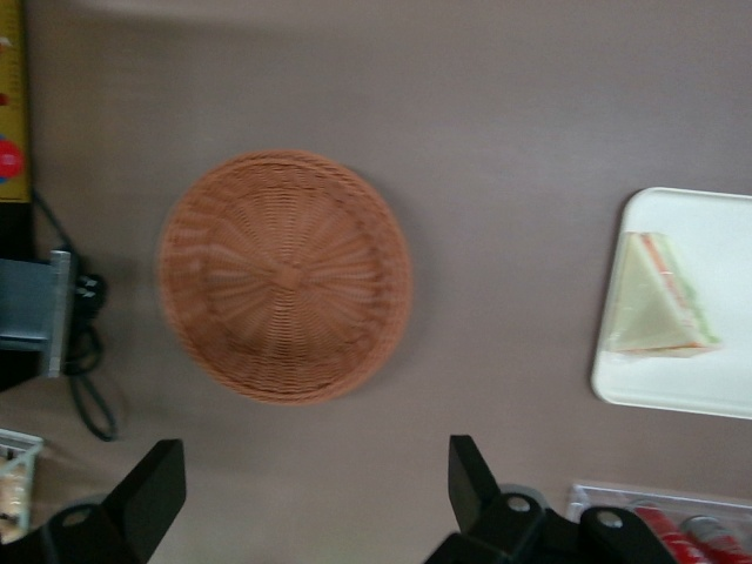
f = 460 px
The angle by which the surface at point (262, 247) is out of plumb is 88°.
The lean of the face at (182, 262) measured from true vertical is 36°.
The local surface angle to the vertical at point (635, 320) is 89°.
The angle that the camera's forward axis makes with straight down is 10°.
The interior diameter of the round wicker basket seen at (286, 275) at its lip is 0.28 metres.
